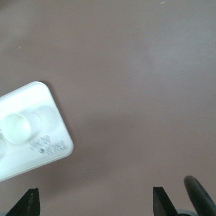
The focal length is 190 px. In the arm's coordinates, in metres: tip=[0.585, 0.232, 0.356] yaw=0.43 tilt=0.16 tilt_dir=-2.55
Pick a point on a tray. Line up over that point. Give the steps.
Tray: at (43, 149)
Where the gripper would land: (124, 123)
Error right in the picture ~ -0.232 m
Error up in the picture ~ -0.076 m
Picture right, in the arm's axes = (cos(yaw), sin(yaw)) = (cos(0.43), sin(0.43)) = (0.909, 0.417)
Picture up, in the arm's axes = (-sin(yaw), cos(yaw)) = (-0.417, 0.909)
Move = error right * picture right + error up * picture up = -0.232 * (0.909, 0.417) + (-0.076) * (-0.417, 0.909) = (-0.179, -0.166) m
Target = tip + move = (0.585, 0.232) + (-0.179, -0.166) = (0.406, 0.066) m
Length of the move = sqrt((-0.179)**2 + (-0.166)**2) = 0.244 m
Lined up to begin with (within 0.02 m)? 0.244 >= 0.02, so no
